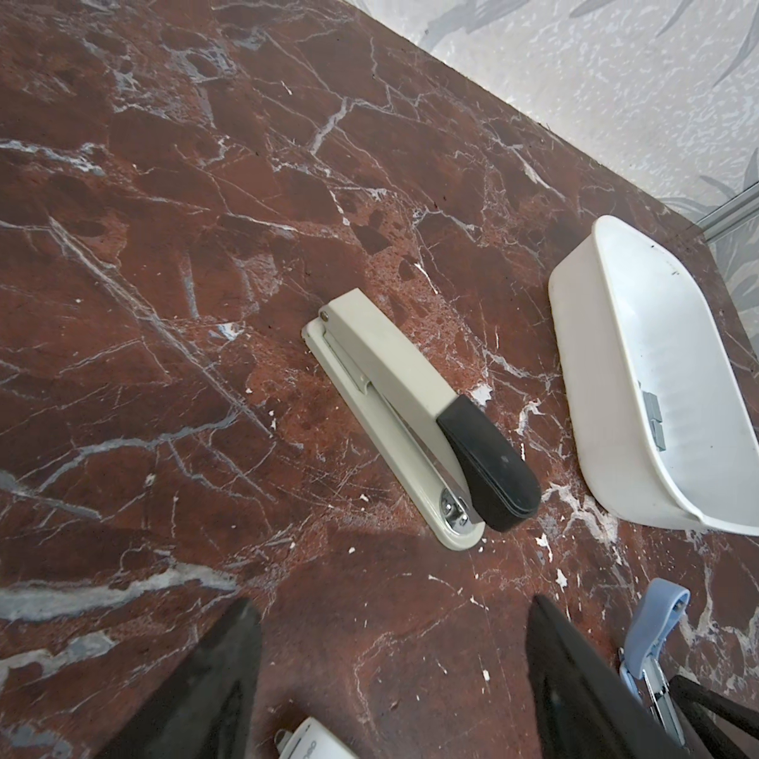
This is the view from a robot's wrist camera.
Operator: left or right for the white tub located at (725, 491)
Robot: I'd say right.
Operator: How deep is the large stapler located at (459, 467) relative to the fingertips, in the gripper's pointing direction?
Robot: The large stapler located at (459, 467): 11 cm.
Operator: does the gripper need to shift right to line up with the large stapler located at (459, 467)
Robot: yes
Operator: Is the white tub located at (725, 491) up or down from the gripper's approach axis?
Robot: In gripper coordinates, the vertical direction toward the white tub located at (725, 491) is down.
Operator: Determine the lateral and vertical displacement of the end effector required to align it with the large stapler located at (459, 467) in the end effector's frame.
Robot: Go 4 cm to the right and 5 cm down.
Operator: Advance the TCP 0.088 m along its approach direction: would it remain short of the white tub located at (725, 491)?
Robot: yes
